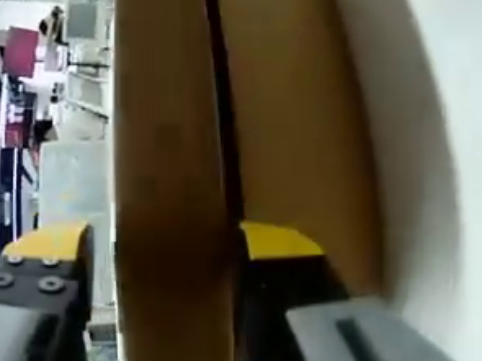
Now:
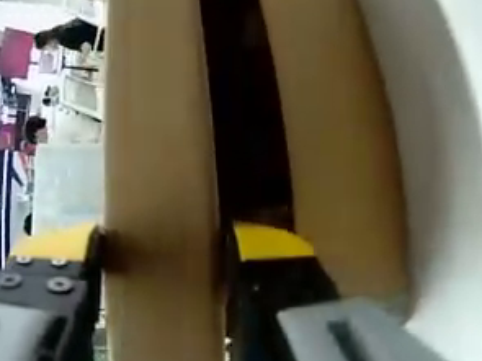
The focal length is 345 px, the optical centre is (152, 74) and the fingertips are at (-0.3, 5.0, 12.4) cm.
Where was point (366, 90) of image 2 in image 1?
[340, 87]
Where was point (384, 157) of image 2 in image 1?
[355, 155]
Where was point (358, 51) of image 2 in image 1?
[333, 50]
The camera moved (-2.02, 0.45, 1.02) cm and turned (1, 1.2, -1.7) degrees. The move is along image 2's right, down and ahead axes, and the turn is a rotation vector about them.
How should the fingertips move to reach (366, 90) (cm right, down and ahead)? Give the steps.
In image 1: (340, 87)
Lens distortion: too large to triangulate
Estimated depth ≈ 16.8 cm
Right of the camera ≈ 12.1 cm
Down from the camera ≈ 0.9 cm
Offset = (right, down, depth) − fingertips = (12.1, 0.9, 16.8) − (-0.3, 5.0, 12.4) = (12.4, -4.1, 4.4) cm
If I closed now, would that point be between the fingertips? no
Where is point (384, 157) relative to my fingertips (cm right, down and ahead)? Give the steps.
In image 1: (355, 155)
Lens distortion: too large to triangulate
Estimated depth ≈ 15.4 cm
Right of the camera ≈ 12.8 cm
Down from the camera ≈ 4.6 cm
Offset = (right, down, depth) − fingertips = (12.8, 4.6, 15.4) − (-0.3, 5.0, 12.4) = (13.1, -0.4, 3.0) cm
If I closed now, would that point be between the fingertips? no
